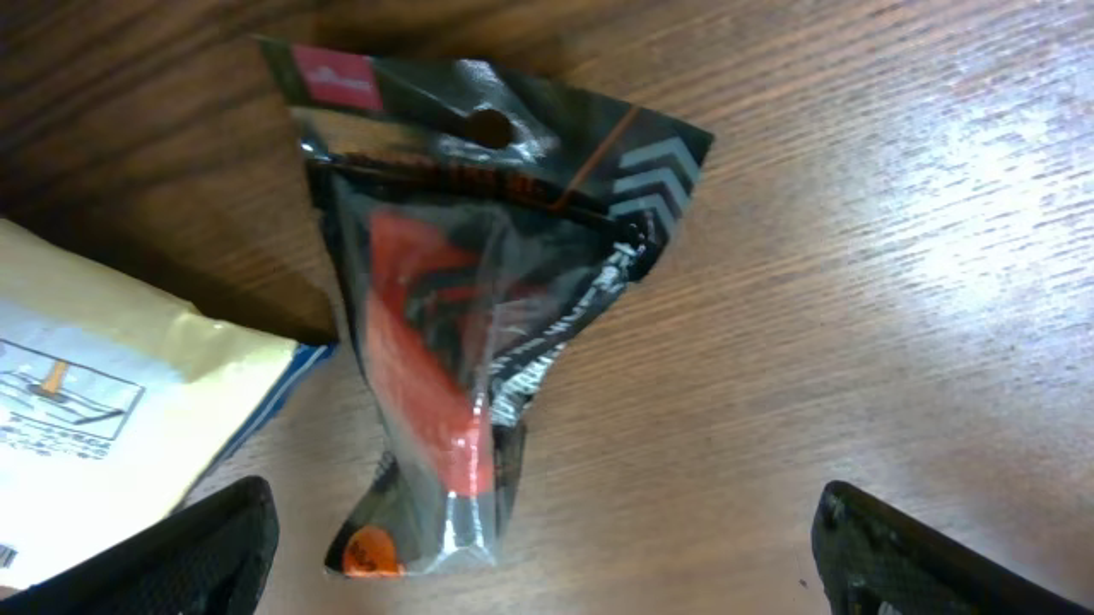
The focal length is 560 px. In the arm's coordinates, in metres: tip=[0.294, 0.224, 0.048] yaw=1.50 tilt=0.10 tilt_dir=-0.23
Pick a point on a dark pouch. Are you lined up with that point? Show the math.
Dark pouch: at (479, 292)
Spot straight below the gripper: (545, 371)
Gap right in the picture ~ -0.014 m
Gap up in the picture ~ 0.022 m
Picture right, in the arm's axes = (cos(yaw), sin(yaw)) = (cos(1.50), sin(1.50)) = (0.071, 0.997)
Picture up, in the arm's axes = (-sin(yaw), cos(yaw)) = (-0.997, 0.071)
Move = gap right * picture right + gap up * picture up = -0.014 * (0.071, 0.997) + 0.022 * (-0.997, 0.071) = (-0.023, -0.012) m
Target = tip + move = (0.294, 0.224) + (-0.023, -0.012) = (0.271, 0.212) m
Distance to move = sqrt((-0.023)**2 + (-0.012)**2) = 0.026 m
Lined up (within 0.02 m)? 0.026 >= 0.02, so no
